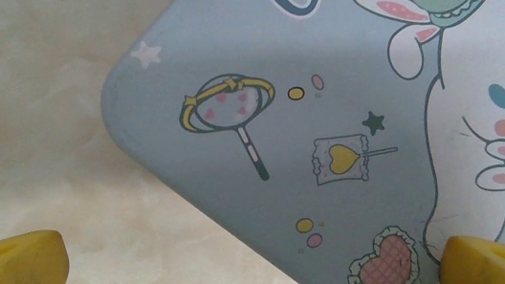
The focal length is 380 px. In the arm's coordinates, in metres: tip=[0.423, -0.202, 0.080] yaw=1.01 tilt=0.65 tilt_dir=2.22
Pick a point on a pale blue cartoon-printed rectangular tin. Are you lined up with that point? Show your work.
Pale blue cartoon-printed rectangular tin: pixel (345, 93)
Where the gripper would land, going straight down: (254, 253)
Offset right in the image ≈ 0.018 m
Offset up in the image ≈ 0.039 m
Image right, in the arm's axes = (cos(yaw), sin(yaw)) = (cos(1.01), sin(1.01)) = (0.532, 0.847)
Image up, in the arm's axes = (-sin(yaw), cos(yaw)) = (-0.847, 0.532)
Move = offset right * image right + offset up * image up = 0.018 * (0.532, 0.847) + 0.039 * (-0.847, 0.532) = (-0.023, 0.036) m
Goal = tip + move = (0.423, -0.202) + (-0.023, 0.036) = (0.400, -0.166) m
Length of the move = sqrt((-0.023)^2 + 0.036^2) = 0.043 m
Lined up (within 0.02 m)? 0.043 >= 0.02, so no
